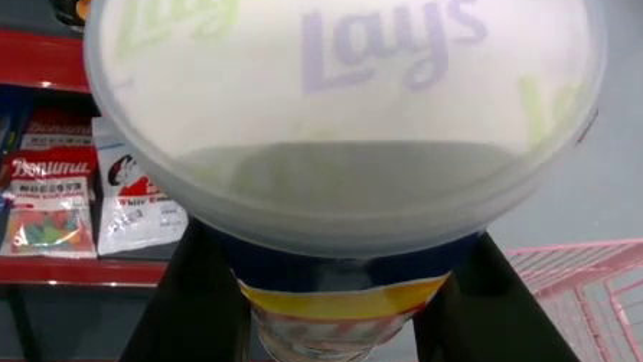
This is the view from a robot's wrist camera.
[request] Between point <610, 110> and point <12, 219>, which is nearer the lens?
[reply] point <12, 219>
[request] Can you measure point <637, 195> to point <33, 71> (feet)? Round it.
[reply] 7 ft
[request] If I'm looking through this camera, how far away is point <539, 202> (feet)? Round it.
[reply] 6 ft
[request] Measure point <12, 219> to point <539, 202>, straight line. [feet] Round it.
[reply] 6 ft
